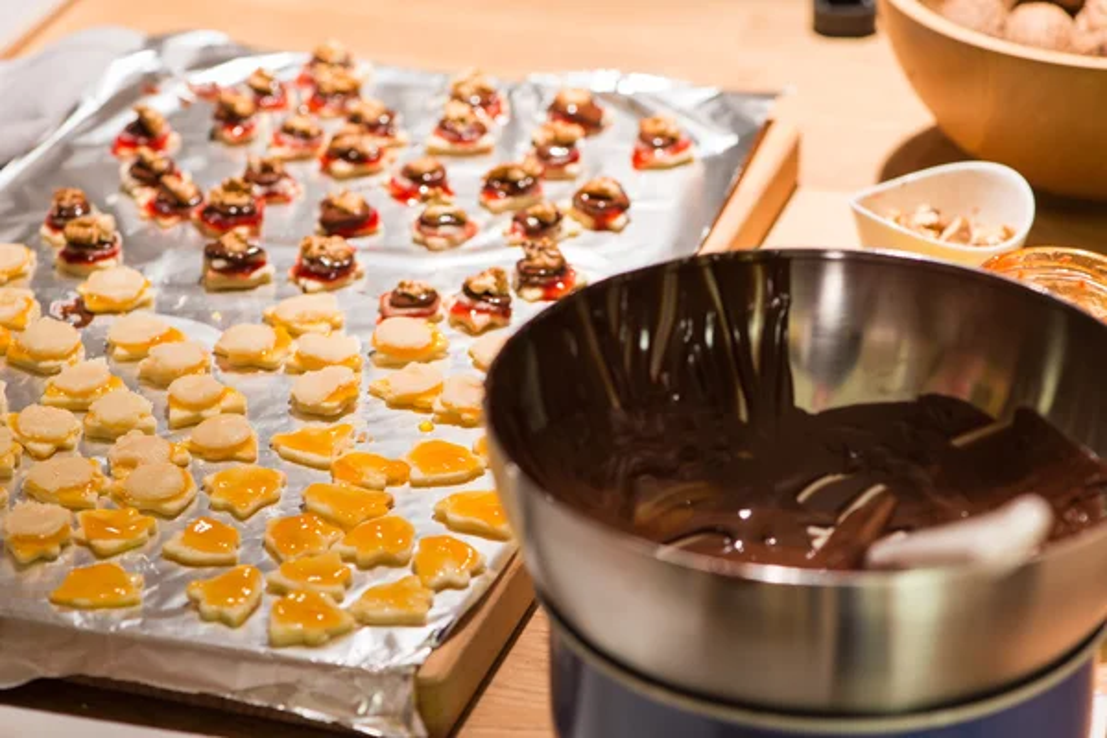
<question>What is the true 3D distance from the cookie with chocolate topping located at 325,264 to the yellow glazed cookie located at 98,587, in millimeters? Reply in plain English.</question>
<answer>About 305 mm.</answer>
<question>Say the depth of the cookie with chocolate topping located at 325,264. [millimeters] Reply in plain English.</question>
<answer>1220 mm.</answer>
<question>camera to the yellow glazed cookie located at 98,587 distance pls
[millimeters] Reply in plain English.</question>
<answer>Approximately 967 mm.</answer>
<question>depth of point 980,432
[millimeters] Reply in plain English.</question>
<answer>That's 850 mm.</answer>
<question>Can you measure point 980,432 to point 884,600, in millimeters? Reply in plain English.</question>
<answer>About 159 mm apart.</answer>
